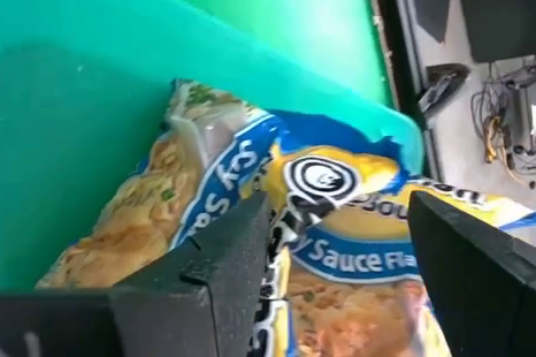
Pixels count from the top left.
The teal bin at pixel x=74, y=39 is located 13 centimetres from the end effector's fingertips.
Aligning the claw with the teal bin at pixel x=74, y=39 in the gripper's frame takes 11 centimetres left and 4 centimetres up.
